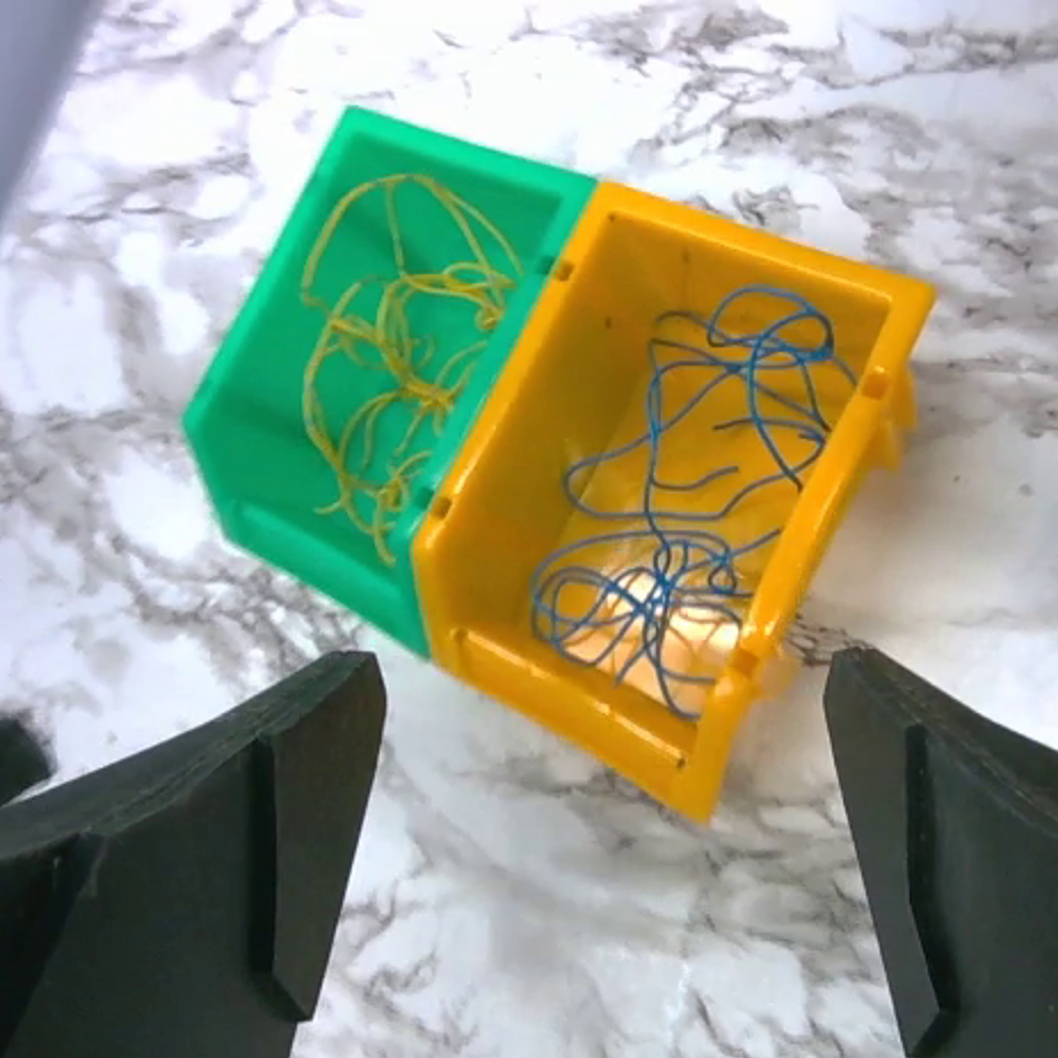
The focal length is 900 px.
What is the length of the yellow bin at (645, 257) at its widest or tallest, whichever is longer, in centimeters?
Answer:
17.9 centimeters
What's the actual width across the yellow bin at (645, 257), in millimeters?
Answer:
120 millimeters
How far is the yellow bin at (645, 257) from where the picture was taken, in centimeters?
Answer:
31.6 centimeters
